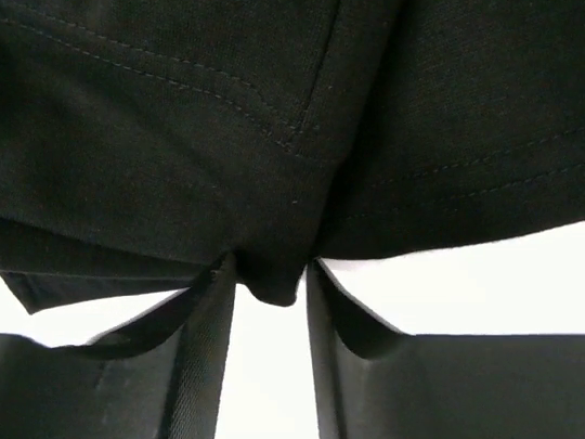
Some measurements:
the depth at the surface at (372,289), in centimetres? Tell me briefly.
15 centimetres or so.
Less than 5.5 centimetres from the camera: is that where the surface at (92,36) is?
No
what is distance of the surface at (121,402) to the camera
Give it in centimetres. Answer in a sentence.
It's about 5 centimetres away.
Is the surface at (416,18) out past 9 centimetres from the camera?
Yes
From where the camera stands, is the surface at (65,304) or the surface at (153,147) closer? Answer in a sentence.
The surface at (153,147) sits closer.
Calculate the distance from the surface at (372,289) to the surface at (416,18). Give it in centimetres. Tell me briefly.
Around 9 centimetres.
